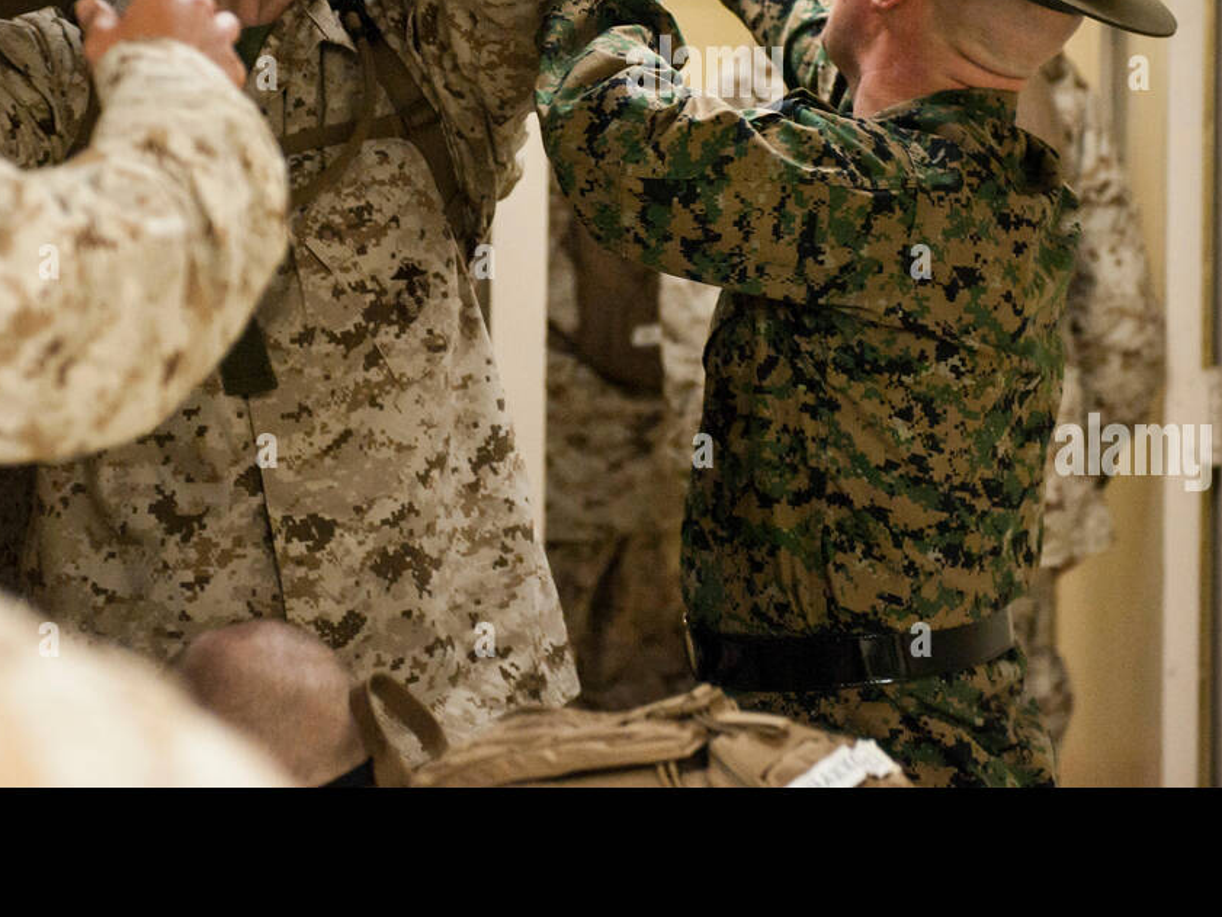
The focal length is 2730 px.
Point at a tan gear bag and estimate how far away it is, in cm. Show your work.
Location: (616, 746)
Endpoints: (363, 734), (911, 784)
Span in the image = sqrt((911 - 363)^2 + (784 - 734)^2) = 550 px
Physical span: about 42.6 cm
Depth = focal length * physical span / span in the image = 2730 * 42.6 / 550 = 211.5 cm
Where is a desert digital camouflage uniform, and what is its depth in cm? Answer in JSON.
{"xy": [345, 294], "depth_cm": 251.9}
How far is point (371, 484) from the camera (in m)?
2.50
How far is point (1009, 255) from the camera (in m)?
2.60
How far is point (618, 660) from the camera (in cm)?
418.4
